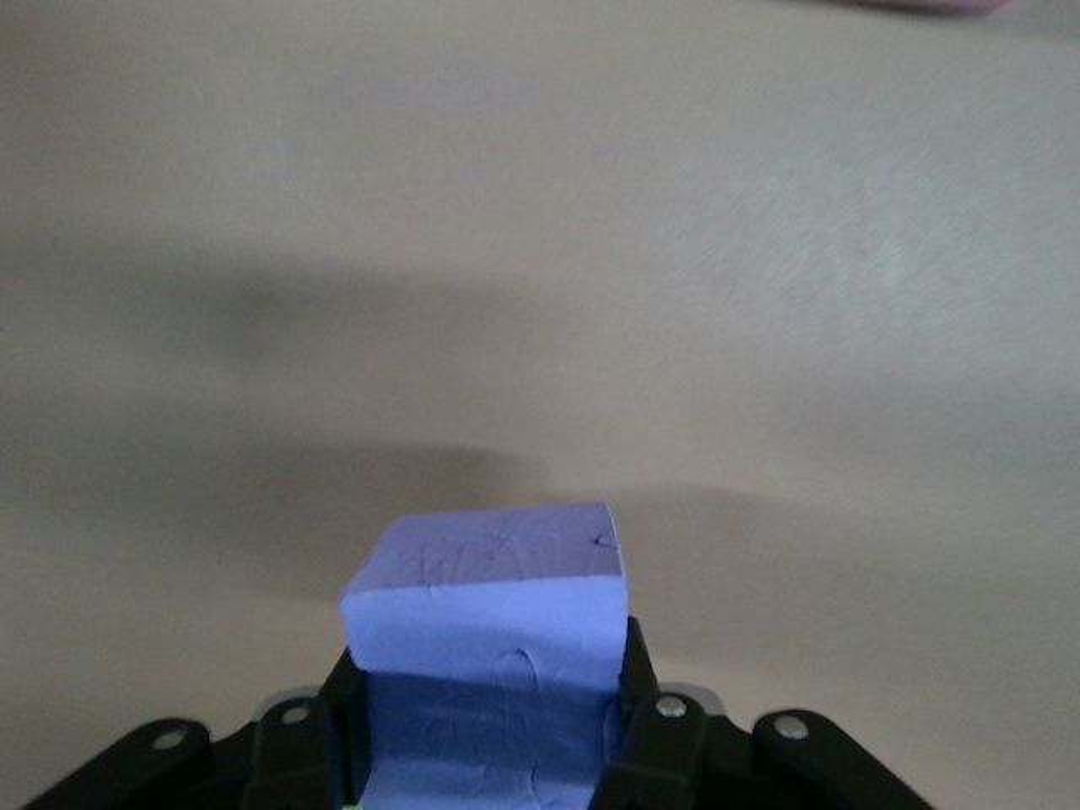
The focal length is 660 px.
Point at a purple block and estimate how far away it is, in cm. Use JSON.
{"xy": [485, 616], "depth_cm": 12.4}
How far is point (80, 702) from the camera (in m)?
0.270
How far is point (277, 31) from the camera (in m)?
0.216
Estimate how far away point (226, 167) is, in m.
0.225
